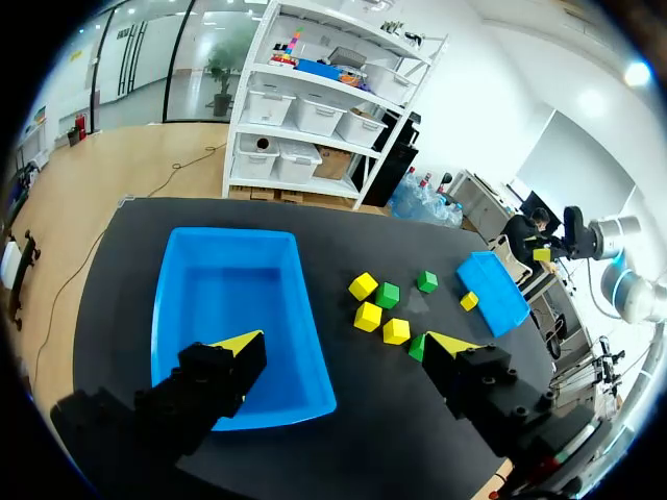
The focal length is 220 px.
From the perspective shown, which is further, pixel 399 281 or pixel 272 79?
pixel 272 79

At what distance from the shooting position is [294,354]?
0.25 metres

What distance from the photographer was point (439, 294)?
45.0 cm

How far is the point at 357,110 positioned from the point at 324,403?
5.472 feet

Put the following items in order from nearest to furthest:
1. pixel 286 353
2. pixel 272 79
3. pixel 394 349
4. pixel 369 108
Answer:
pixel 286 353, pixel 394 349, pixel 272 79, pixel 369 108

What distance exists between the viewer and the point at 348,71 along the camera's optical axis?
1.13 m

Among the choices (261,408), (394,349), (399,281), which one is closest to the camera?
(261,408)

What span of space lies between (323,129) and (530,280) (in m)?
2.27

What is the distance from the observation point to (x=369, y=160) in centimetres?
170.6

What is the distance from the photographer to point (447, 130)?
1.93 m

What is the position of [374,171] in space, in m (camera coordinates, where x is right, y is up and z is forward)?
(0.250, 0.674, 1.673)

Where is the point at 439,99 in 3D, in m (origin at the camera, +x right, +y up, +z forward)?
(0.957, 1.555, 1.637)

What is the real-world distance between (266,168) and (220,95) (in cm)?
165.1

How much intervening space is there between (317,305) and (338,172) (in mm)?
1611

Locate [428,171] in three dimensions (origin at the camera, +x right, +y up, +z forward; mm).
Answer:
(1001, 981, 2315)

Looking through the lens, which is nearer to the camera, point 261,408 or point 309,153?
point 261,408

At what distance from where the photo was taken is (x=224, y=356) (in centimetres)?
6.7

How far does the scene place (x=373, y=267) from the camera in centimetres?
42.0

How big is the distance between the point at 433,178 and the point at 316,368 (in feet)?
8.82

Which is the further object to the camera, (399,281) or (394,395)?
(399,281)

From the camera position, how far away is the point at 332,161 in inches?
64.53

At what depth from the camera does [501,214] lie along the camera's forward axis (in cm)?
226.7

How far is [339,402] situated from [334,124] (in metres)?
1.49
